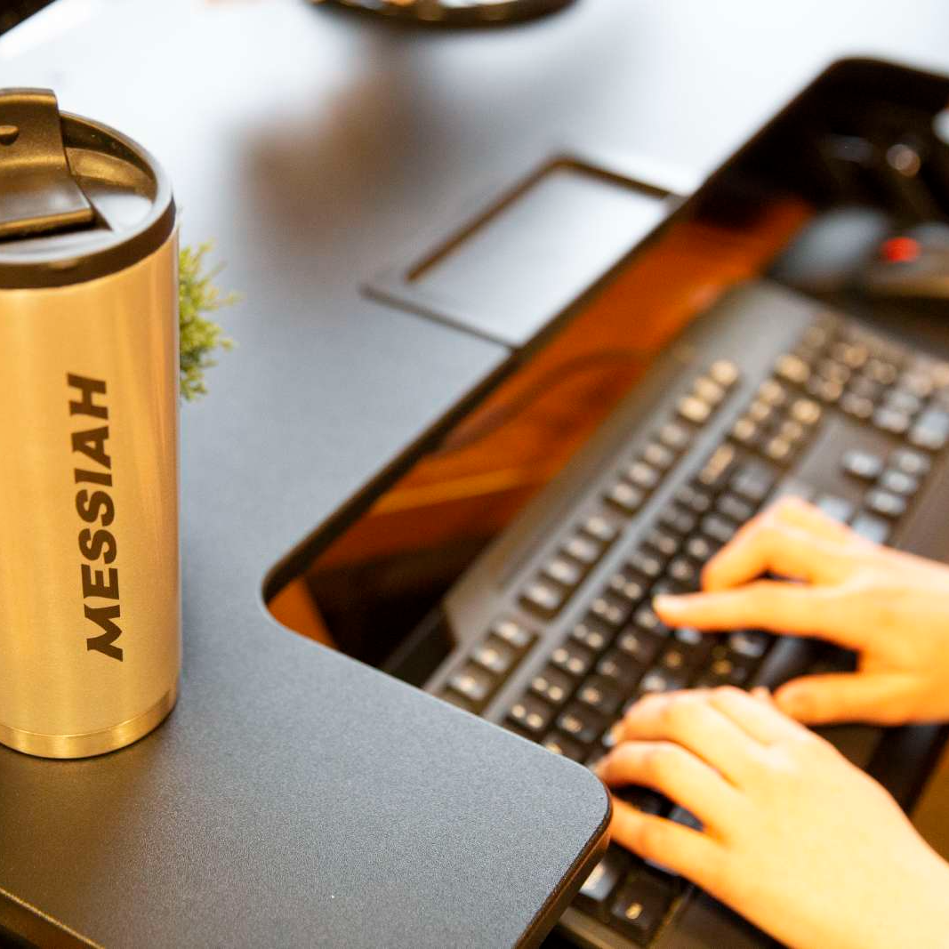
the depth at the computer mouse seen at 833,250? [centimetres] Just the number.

135.6

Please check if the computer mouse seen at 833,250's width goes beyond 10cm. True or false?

false

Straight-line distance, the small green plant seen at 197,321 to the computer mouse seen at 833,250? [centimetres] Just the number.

65.8

